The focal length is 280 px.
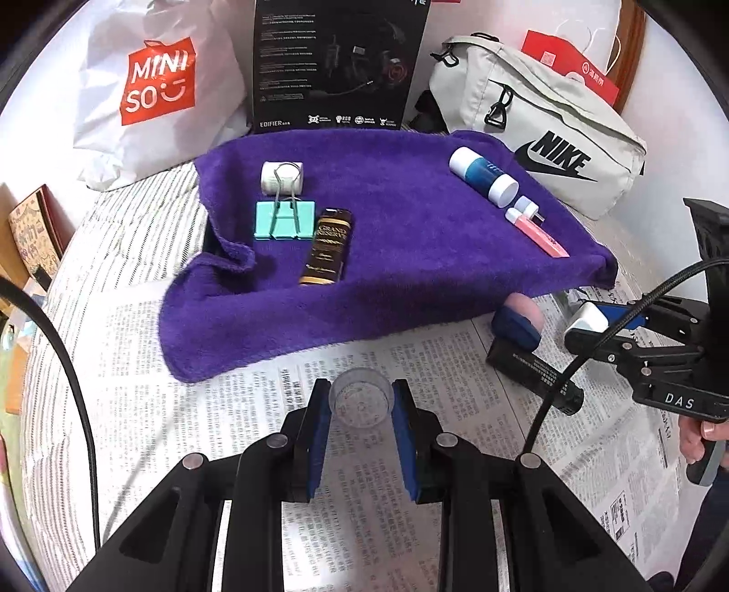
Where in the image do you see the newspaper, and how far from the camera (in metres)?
(228,410), 0.124 metres

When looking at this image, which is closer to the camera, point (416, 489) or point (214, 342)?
point (416, 489)

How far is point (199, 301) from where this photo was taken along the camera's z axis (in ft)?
0.371

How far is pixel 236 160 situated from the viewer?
0.207 m

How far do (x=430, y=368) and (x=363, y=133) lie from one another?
240 mm

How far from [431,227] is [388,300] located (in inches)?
4.26

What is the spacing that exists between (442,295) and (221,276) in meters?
0.118

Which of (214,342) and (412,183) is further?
(412,183)

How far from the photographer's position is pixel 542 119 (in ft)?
0.789

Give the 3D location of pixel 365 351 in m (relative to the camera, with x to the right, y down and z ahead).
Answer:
(0.003, 0.019, 0.153)

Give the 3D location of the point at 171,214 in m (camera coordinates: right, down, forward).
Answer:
(-0.174, -0.094, 0.201)

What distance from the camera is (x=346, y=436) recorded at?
0.415 ft

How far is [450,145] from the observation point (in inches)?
10.68

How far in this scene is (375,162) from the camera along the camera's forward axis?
0.854 feet

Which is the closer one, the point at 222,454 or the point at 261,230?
the point at 222,454

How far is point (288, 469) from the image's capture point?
0.223 ft

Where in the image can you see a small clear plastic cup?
(360, 401)

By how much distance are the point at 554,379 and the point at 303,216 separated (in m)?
0.198

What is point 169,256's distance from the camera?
175 millimetres
